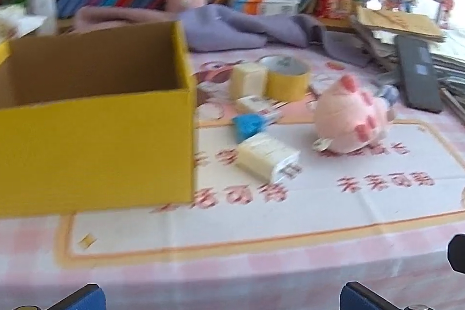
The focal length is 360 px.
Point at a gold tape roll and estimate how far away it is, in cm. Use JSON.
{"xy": [281, 87], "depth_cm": 50.7}
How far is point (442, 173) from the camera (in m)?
0.420
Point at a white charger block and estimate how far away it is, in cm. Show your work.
Pixel: (262, 155)
Opposite edges: (240, 144), (289, 169)
Apparent size = sqrt((289 - 240)**2 + (169 - 144)**2) = 55 px
Actual size ~ 5.8 cm
Distance = focal length * actual size / apparent size = 360 * 5.8 / 55 = 38.0 cm
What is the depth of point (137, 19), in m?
0.614
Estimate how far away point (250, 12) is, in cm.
72.8
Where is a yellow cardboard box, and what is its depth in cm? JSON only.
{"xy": [73, 122], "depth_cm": 26.5}
